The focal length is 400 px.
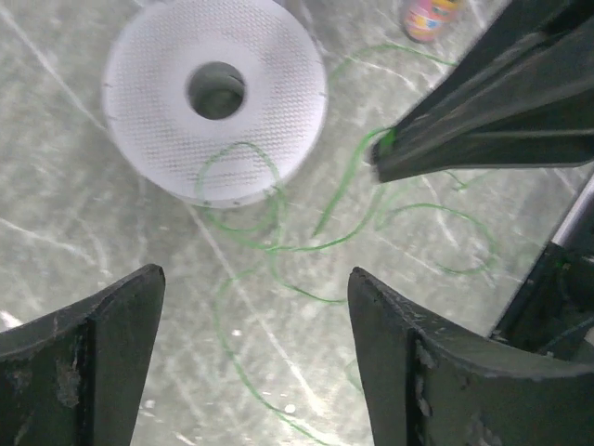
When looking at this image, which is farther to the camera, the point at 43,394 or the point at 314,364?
the point at 314,364

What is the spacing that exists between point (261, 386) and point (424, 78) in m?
0.374

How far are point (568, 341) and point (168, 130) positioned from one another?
0.460 metres

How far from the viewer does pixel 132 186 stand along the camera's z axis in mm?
406

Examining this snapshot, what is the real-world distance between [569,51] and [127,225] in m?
0.387

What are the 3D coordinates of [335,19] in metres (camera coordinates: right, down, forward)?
(0.042, -0.224, 0.444)

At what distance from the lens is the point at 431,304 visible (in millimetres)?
434

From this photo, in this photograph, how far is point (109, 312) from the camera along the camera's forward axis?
3.93 inches

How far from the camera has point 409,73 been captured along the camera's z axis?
1.474 ft

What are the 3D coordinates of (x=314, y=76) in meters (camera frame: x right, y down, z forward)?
(0.015, -0.133, 0.366)

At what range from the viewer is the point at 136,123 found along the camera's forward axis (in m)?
0.346

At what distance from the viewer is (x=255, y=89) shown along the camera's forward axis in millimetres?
360

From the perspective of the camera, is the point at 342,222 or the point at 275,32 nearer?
the point at 275,32

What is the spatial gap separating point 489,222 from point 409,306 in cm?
38.9

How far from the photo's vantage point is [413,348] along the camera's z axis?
0.086 meters

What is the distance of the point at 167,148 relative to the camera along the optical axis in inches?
13.70

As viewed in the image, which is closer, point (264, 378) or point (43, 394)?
point (43, 394)

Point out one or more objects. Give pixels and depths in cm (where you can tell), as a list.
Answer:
- hair-thin green wire [330,207]
- white perforated spool [214,98]: 42.0 cm
